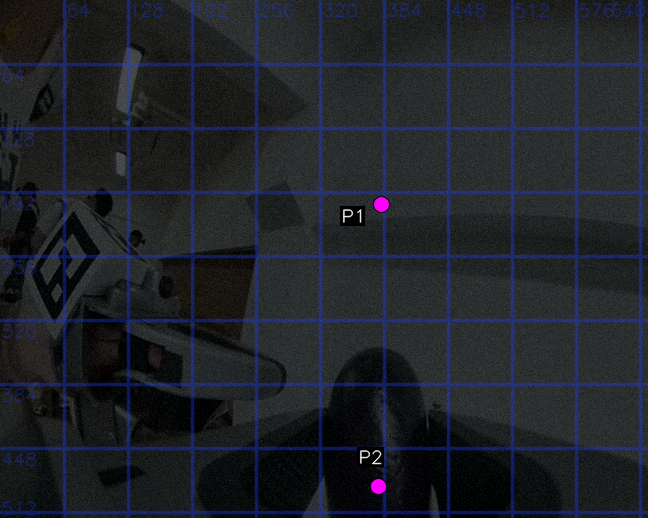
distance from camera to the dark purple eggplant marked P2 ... 2.3 inches
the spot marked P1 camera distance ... 33.7 inches
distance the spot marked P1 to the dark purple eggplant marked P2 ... 34.6 inches
